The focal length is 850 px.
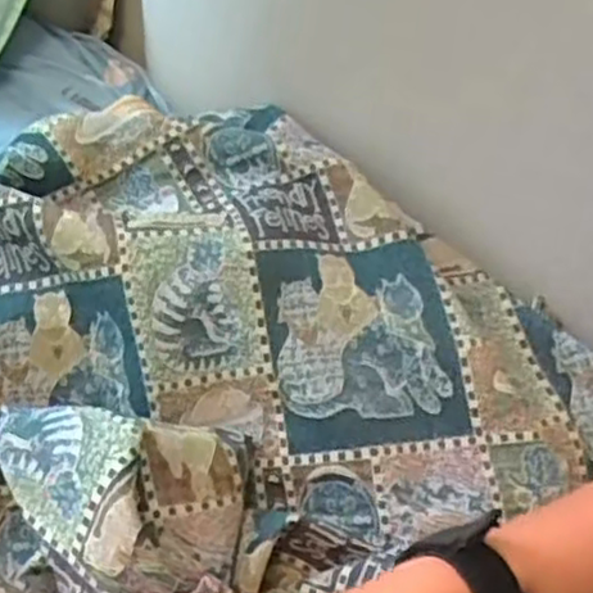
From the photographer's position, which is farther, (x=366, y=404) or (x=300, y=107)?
(x=300, y=107)

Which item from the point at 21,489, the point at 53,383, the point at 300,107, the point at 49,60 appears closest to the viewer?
the point at 21,489

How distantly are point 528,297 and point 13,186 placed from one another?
20.51 inches

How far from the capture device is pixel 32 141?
0.844 meters

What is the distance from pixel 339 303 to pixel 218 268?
0.113 metres

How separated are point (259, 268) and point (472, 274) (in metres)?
0.217

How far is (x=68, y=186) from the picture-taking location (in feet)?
2.794

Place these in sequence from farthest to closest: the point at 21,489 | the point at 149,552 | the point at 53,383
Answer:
the point at 53,383
the point at 21,489
the point at 149,552

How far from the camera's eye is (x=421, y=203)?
85.0cm

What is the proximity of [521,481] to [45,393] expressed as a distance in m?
0.435

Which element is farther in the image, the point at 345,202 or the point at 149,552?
the point at 345,202

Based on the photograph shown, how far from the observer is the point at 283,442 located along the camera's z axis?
2.521ft

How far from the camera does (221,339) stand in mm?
765

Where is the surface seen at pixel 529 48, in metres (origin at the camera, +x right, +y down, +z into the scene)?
(0.184, -0.200, 0.717)

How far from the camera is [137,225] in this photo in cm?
77.7

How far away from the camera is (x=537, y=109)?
0.737 meters

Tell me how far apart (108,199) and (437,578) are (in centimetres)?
62.2

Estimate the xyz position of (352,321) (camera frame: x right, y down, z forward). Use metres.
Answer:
(0.048, 0.023, 0.784)

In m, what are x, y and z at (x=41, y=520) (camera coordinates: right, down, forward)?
(-0.215, 0.190, 0.699)

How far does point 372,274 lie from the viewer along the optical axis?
2.668ft

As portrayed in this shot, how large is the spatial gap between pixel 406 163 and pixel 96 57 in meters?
0.486

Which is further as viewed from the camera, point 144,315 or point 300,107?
point 300,107

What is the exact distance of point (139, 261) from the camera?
760mm
